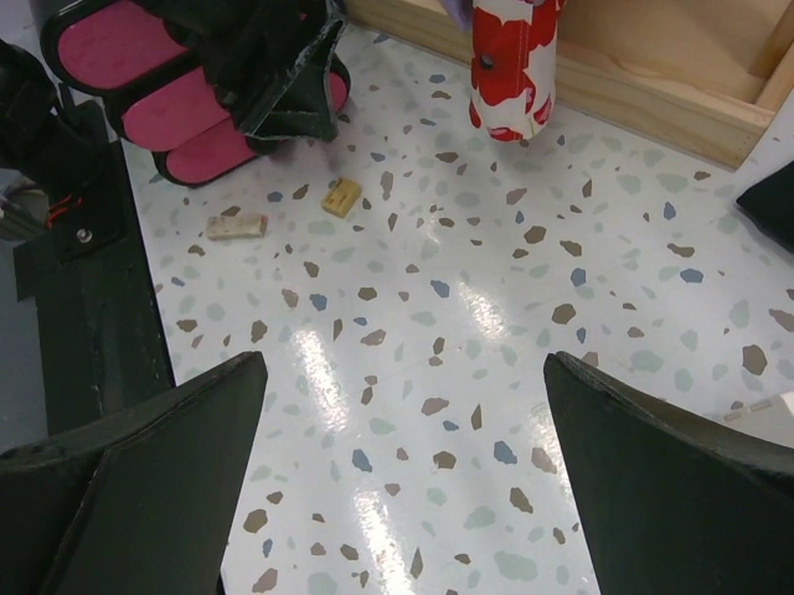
[request] Side offset from my fingertips to the tan rectangular eraser near (340, 198)?
[reply] Left: 0.057 meters
[request] Is the gripper going to be short of the tan rectangular eraser near (340, 198) even after moving 0.13 meters in the direction it points? True or false?
[reply] True
